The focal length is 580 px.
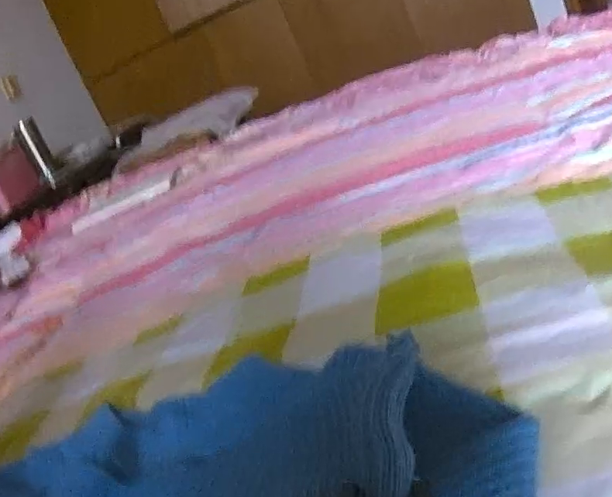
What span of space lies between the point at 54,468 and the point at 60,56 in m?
2.175

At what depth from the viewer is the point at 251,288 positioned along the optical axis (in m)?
0.431

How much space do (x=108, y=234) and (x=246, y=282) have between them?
52.3 centimetres

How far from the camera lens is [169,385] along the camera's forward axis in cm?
35.4

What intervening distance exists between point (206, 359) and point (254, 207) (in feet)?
0.970

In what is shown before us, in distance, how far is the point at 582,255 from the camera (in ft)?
0.931

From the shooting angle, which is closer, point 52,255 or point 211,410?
point 211,410

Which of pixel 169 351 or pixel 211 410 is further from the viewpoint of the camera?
pixel 169 351

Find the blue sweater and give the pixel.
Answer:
[202,464]

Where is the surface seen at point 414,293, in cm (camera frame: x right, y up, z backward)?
(6.0, -2.4, -31.4)

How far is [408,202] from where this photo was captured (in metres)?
0.448

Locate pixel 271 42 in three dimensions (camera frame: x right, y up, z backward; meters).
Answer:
(-0.141, 0.758, -2.028)

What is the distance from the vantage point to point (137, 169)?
1313 millimetres

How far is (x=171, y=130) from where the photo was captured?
144.2 cm

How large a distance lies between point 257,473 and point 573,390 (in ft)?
0.412

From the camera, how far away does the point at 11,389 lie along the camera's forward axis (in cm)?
54.0

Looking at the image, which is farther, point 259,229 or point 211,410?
point 259,229

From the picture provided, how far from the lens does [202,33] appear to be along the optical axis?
203.8 centimetres
